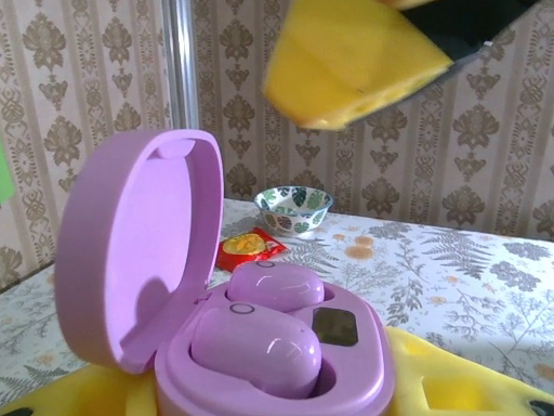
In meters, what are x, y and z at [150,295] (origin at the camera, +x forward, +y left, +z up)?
(0.085, 0.026, -0.018)

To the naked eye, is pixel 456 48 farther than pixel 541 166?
No

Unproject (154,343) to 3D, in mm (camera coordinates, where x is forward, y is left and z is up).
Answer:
(75, 22, -24)

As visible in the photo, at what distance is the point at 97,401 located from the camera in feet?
0.225

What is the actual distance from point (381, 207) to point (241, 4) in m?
0.445

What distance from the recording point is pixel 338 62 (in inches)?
4.62

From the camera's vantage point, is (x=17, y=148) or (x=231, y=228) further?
(x=231, y=228)

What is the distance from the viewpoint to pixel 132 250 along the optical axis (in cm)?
7.6

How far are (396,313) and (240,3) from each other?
1.929ft

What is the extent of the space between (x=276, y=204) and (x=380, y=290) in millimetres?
251

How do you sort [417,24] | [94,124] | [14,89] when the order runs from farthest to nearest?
[94,124]
[14,89]
[417,24]

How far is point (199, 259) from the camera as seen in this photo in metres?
0.108

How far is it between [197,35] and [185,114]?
0.495ft

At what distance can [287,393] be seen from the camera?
2.42 inches

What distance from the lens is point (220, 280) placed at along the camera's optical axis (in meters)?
0.547

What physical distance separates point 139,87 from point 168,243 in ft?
2.365

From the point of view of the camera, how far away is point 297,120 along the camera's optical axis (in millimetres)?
112

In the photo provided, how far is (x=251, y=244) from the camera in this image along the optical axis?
0.607m

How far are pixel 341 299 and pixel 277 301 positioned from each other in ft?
0.046

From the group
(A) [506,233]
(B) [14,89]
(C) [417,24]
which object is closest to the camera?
(C) [417,24]

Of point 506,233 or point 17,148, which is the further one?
point 506,233

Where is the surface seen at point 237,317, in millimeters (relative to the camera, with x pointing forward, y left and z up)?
(69, 6, -18)

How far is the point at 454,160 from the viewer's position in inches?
27.85
